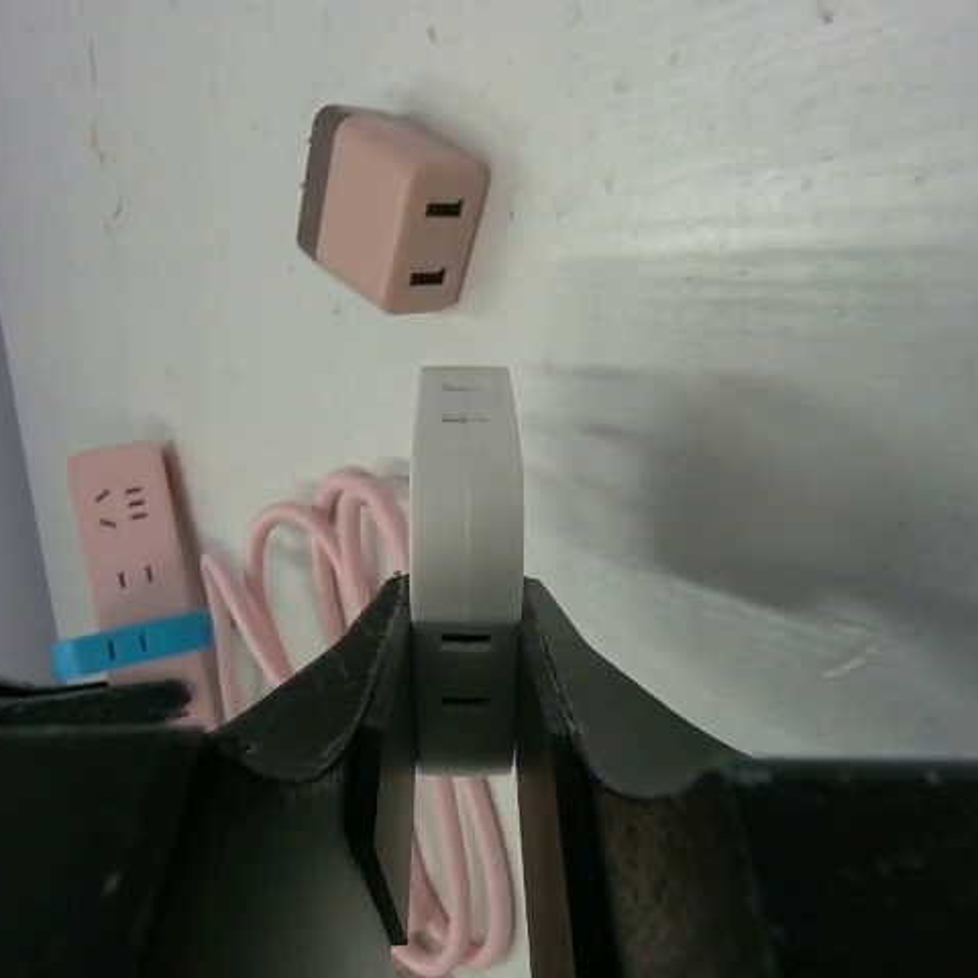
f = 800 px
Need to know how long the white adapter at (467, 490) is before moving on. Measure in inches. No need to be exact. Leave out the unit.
3

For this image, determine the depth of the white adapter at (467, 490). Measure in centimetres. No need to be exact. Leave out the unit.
12

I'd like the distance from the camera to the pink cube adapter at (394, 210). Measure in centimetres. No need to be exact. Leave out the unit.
19

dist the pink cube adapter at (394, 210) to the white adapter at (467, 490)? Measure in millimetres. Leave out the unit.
104

